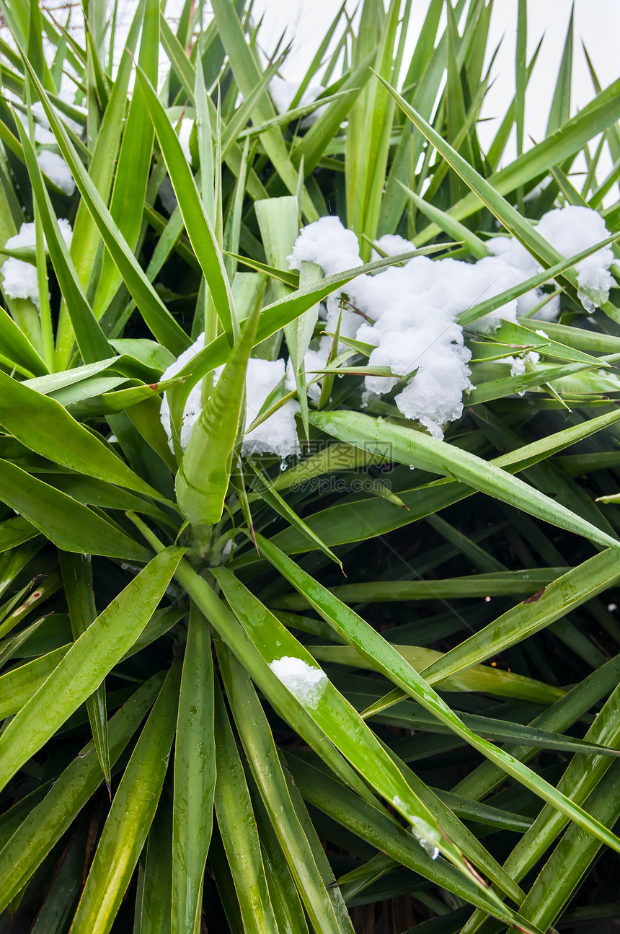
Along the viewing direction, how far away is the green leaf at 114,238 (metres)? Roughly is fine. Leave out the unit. 0.64
